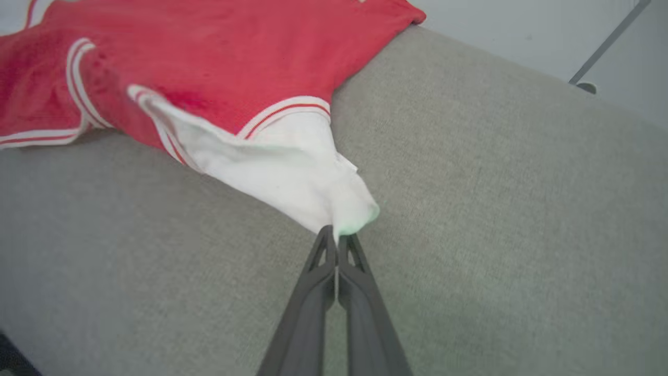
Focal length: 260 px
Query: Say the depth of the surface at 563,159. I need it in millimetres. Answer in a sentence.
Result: The surface at 563,159 has a depth from the camera of 217 millimetres.
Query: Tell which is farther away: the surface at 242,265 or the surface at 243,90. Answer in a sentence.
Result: In this photo, of the surface at 242,265 and the surface at 243,90, the more distant one is the surface at 243,90.
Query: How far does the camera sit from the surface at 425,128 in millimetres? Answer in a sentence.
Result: The distance between the lens and the surface at 425,128 is 218 millimetres.
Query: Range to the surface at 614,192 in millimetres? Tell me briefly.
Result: The camera depth at the surface at 614,192 is 206 millimetres.
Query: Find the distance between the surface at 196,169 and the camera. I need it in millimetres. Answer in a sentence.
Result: The camera is separated from the surface at 196,169 by 189 millimetres.
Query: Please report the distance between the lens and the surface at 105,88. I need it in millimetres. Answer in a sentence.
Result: From the viewpoint of this photo, the surface at 105,88 is 189 millimetres away.
